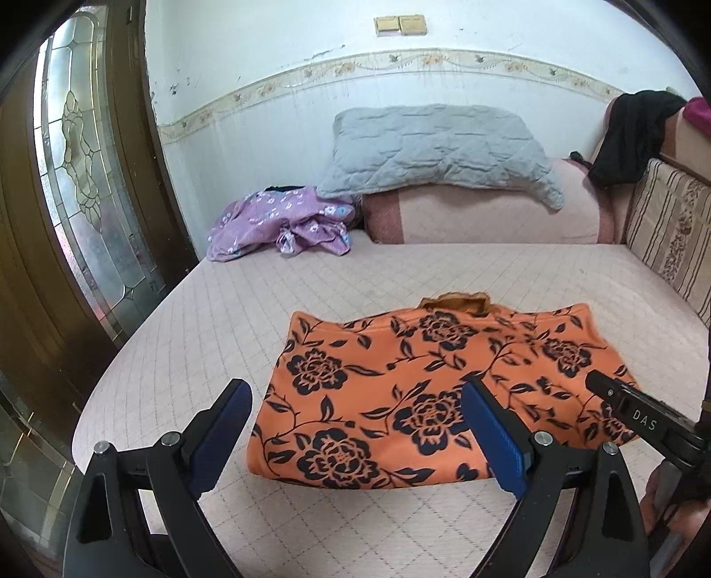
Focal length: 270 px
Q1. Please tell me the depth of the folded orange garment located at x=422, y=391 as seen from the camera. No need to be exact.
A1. 11 in, roughly.

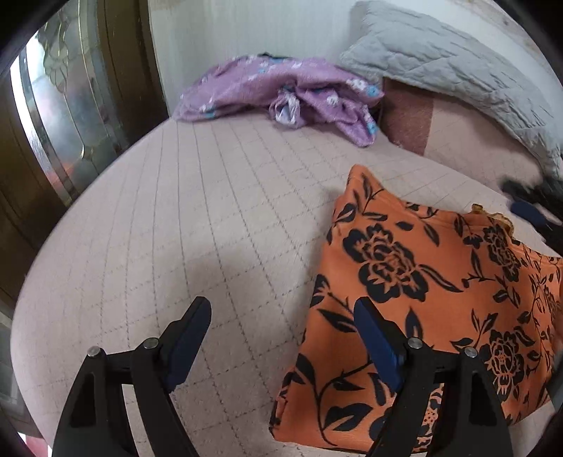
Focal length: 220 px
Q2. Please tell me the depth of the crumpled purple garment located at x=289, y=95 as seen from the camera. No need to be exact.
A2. 13 in, roughly.

